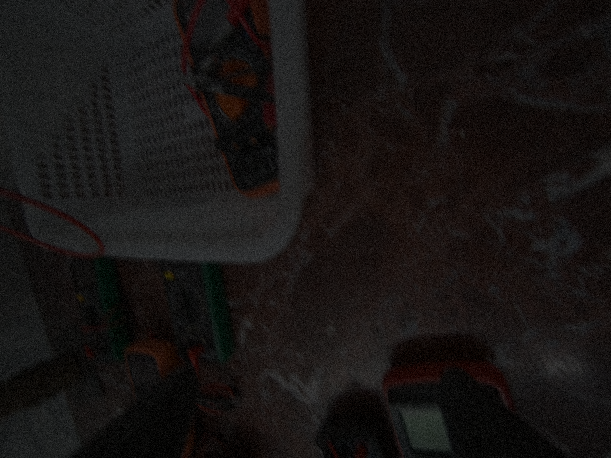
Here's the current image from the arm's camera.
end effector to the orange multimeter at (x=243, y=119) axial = 162 mm
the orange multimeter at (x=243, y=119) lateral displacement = 60 mm left
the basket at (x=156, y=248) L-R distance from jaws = 119 mm left
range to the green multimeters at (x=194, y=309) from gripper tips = 255 mm
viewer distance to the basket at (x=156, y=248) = 190 mm
